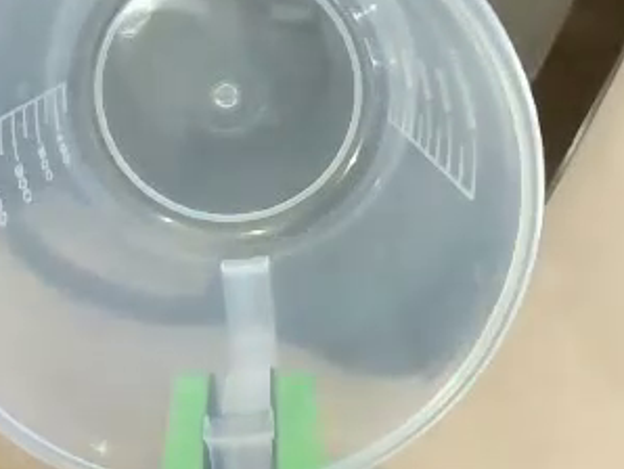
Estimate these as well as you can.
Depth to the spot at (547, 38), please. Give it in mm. 289 mm
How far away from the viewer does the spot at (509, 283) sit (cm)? 10.7 cm
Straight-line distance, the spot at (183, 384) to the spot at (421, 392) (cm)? 4.6 cm
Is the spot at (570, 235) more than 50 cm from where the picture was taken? no
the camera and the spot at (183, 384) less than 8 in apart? yes
